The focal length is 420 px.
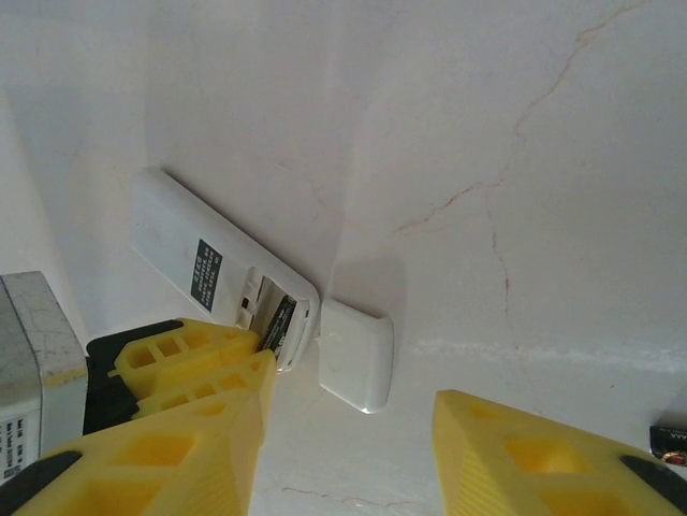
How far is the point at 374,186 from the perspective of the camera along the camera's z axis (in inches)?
6.49

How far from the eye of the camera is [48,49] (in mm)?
285

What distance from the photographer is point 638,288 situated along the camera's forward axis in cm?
12.2

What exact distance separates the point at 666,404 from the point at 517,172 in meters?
0.083

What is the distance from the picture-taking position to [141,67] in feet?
0.757

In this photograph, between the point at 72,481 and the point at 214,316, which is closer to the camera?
the point at 72,481

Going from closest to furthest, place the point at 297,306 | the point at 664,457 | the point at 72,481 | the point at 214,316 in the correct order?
the point at 72,481, the point at 664,457, the point at 297,306, the point at 214,316

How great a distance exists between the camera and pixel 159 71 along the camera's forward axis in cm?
22.3

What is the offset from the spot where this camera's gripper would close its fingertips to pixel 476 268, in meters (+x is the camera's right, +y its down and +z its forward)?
(0.046, -0.030, 0.056)

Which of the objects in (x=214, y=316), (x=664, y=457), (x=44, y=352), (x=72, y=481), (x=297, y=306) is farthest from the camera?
(x=214, y=316)

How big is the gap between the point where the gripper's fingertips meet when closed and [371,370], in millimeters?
90

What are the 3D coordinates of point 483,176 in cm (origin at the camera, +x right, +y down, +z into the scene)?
(4.7, -2.7, 13.9)

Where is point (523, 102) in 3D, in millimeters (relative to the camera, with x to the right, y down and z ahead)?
(55, -47, 127)

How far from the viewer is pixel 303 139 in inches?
7.04

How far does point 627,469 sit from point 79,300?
0.412 m

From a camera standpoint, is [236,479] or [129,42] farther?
[129,42]

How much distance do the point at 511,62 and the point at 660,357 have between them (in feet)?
0.321

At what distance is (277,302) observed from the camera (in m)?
0.193

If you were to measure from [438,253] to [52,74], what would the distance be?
0.985 ft

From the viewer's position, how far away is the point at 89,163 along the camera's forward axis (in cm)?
29.2

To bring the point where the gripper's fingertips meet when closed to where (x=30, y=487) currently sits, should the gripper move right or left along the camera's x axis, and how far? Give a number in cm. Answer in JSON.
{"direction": "left", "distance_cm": 4.2}

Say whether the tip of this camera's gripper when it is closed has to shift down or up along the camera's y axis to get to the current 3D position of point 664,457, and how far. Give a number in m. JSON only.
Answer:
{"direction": "down", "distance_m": 0.026}

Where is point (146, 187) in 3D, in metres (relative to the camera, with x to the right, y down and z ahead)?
(-0.106, -0.038, 0.229)

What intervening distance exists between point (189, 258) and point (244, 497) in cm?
15.7

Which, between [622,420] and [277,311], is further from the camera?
[277,311]

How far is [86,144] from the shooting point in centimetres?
28.9

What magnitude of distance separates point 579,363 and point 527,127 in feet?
0.256
